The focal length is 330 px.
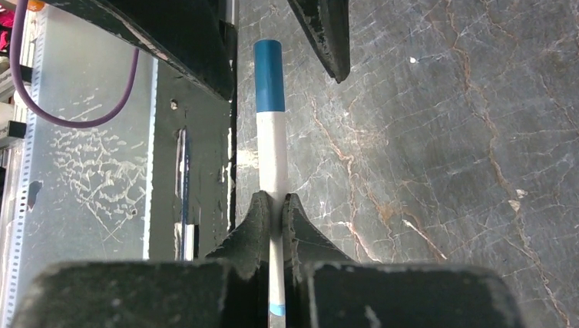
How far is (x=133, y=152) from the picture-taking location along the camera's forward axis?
39.1 centimetres

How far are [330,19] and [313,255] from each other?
0.07m

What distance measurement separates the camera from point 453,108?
0.21 meters

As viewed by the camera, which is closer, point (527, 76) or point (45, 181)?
point (527, 76)

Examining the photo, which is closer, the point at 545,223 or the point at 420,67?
the point at 545,223

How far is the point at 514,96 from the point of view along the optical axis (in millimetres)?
194

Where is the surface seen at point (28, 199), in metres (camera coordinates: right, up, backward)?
(-0.441, -0.060, -0.546)

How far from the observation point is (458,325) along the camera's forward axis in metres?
0.03

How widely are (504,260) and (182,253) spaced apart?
268 mm

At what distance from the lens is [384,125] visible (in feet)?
0.77

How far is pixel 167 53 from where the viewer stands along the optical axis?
0.12 meters

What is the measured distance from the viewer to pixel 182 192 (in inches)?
13.22

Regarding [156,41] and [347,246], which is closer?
[156,41]

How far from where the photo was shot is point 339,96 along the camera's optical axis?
256 millimetres

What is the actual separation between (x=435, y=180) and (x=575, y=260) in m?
0.08

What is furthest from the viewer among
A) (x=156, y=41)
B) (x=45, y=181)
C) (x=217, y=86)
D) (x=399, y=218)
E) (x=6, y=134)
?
(x=6, y=134)

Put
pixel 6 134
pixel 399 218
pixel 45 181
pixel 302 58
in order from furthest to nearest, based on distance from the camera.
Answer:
pixel 6 134, pixel 45 181, pixel 302 58, pixel 399 218

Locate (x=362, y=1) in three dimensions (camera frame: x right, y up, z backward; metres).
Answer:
(0.056, 0.125, -0.255)

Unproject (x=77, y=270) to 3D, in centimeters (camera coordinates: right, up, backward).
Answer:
(-2.2, -1.1, -3.4)

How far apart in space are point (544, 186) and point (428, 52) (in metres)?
0.11

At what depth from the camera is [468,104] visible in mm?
206

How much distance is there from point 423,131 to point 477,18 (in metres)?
0.08

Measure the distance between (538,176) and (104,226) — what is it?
1.433 ft
